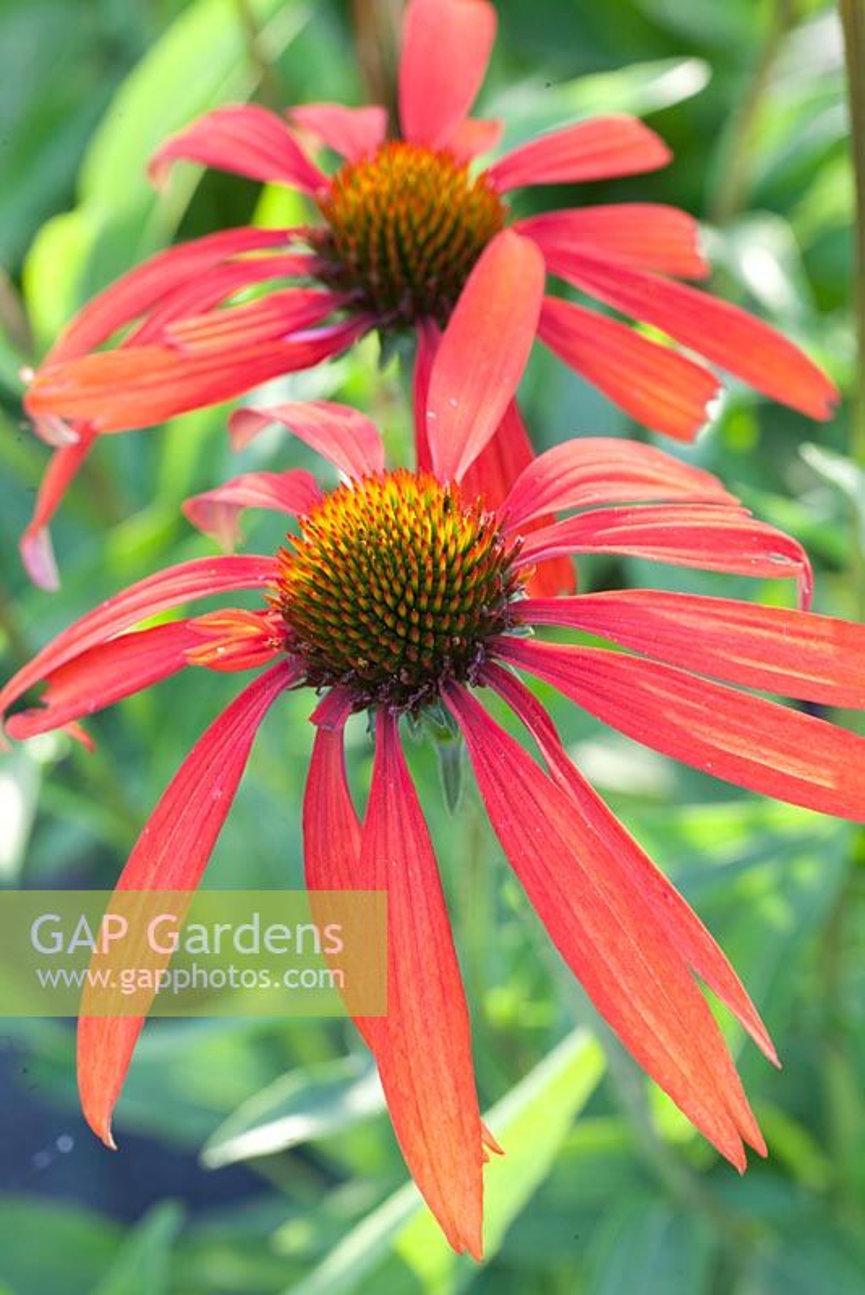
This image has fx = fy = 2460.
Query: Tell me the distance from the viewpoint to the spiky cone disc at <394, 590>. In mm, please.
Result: About 281 mm.
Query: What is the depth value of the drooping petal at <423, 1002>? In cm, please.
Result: About 24.6 cm.
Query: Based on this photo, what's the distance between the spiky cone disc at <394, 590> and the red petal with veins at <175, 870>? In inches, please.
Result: About 1.7 in.
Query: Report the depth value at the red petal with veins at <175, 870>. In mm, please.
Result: About 261 mm.
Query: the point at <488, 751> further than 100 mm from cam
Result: Yes.
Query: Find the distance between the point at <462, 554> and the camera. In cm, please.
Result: About 28.0 cm.
